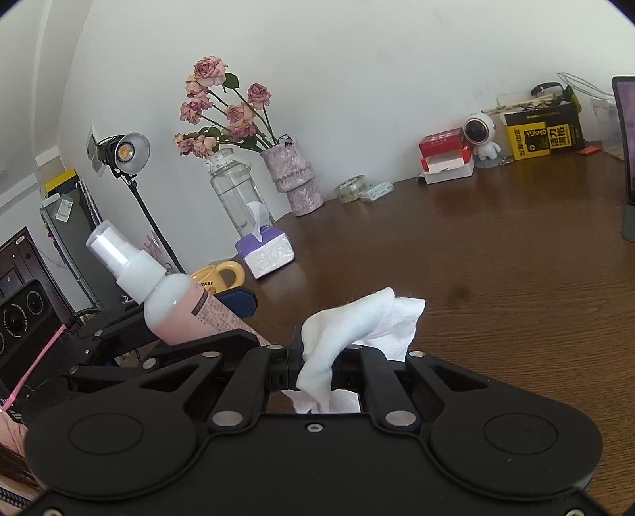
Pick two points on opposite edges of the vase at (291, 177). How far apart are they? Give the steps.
True size ≈ 12.1 cm
Edges: (276, 186), (311, 167)
Apparent size = √((311 − 276)² + (186 − 167)²) = 40 px
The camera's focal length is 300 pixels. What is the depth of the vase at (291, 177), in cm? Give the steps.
Depth = focal length × true size / apparent size = 300 × 12.1 / 40 = 90.8 cm
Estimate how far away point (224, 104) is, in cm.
78.1
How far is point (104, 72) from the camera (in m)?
1.16
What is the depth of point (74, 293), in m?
2.98
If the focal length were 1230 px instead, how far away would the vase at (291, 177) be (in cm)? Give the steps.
Depth = focal length × true size / apparent size = 1230 × 12.1 / 40 = 372.1 cm
